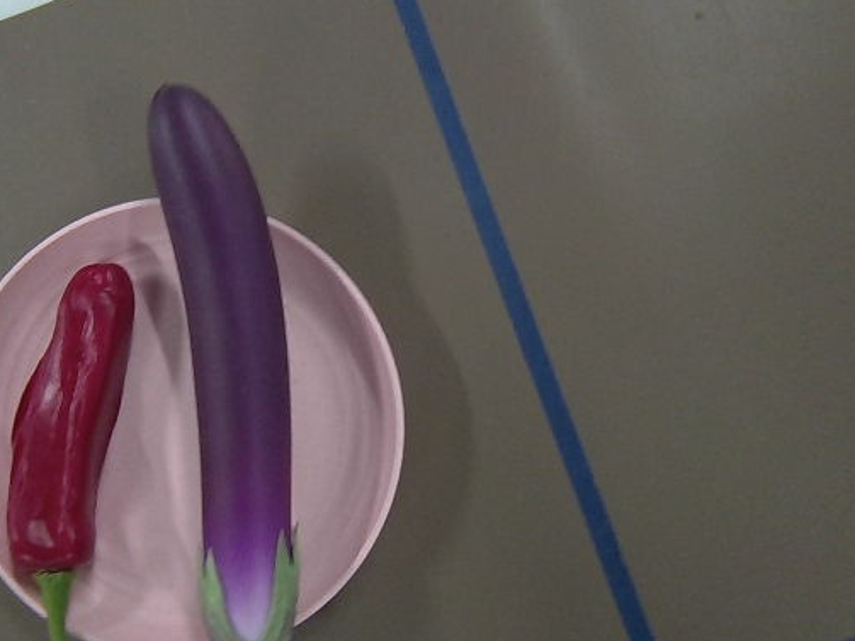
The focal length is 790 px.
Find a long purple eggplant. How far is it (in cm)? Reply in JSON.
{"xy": [213, 208], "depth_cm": 31.0}
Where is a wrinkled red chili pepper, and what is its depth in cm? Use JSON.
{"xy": [65, 417], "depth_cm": 33.7}
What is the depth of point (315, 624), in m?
0.35
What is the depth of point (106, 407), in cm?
34.6
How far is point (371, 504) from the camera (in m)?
0.34
